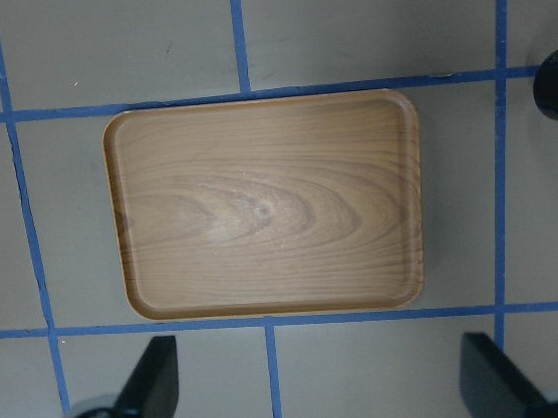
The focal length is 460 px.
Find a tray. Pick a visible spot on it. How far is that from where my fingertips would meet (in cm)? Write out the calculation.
Where the fingertips would meet: at (315, 345), depth ≈ 16.0 cm
Tray: at (271, 206), depth ≈ 47.1 cm
Forward = object depth − fingertip depth = 47.1 − 16.0 = 31.1 cm
Right of the fingertips ≈ -2.2 cm
Down from the fingertips ≈ -2.8 cm
Total distance = √(forward² + right² + down²) = √(31.1² + (-2.2)² + (-2.8)²) = 31.3 cm
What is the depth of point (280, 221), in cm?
47.3
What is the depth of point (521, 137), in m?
0.447
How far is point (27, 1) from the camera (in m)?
0.444
